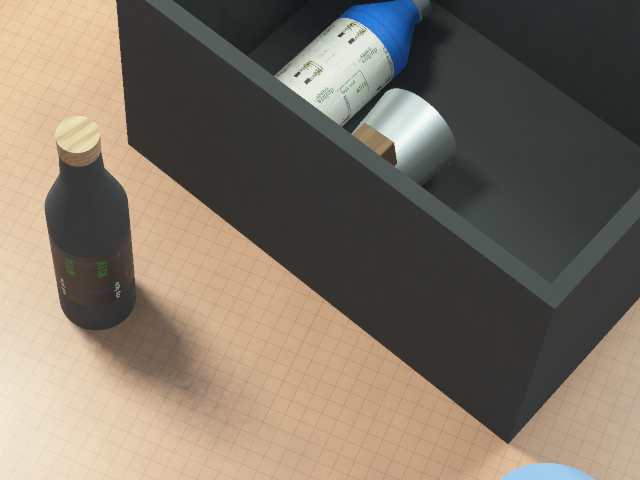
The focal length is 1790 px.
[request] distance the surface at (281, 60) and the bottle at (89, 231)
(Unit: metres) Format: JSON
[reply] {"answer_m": 0.32}
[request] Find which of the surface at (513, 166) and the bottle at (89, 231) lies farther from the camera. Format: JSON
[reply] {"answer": "surface at (513, 166)"}
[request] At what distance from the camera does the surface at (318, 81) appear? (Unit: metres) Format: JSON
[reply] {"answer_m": 1.43}
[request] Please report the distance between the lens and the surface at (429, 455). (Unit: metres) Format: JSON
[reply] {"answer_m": 1.35}
